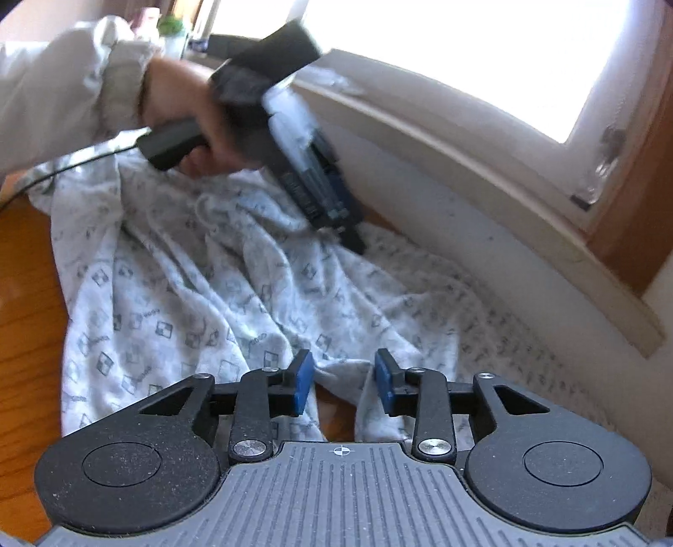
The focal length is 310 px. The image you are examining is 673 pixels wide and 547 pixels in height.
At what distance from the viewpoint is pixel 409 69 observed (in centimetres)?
44.1

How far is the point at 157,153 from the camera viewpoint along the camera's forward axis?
0.190 metres

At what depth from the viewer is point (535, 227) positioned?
0.854 feet

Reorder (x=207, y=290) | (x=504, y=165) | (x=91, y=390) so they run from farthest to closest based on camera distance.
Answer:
(x=504, y=165)
(x=207, y=290)
(x=91, y=390)

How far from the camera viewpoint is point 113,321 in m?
0.145

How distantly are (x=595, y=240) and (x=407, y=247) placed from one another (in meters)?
0.209

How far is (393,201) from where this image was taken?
0.397m

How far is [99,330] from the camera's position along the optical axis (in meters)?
0.133

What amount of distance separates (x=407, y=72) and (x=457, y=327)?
1.441 ft

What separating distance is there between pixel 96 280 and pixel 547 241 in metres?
0.367

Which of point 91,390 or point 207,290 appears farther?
point 207,290

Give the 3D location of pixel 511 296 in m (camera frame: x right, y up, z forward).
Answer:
(0.194, -0.013, 0.328)

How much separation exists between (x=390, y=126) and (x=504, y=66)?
9.56 inches

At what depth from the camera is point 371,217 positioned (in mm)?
392

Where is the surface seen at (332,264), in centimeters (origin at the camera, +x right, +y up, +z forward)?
(-0.9, 1.6, 25.1)

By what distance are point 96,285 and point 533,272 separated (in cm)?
39.7

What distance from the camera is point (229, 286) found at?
0.637 ft

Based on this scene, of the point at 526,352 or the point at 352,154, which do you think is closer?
the point at 526,352

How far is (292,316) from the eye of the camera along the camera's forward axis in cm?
20.2

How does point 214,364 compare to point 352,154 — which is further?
point 352,154

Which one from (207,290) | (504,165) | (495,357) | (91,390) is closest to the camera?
(91,390)

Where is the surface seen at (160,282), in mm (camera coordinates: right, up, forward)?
(-118, 2, 178)
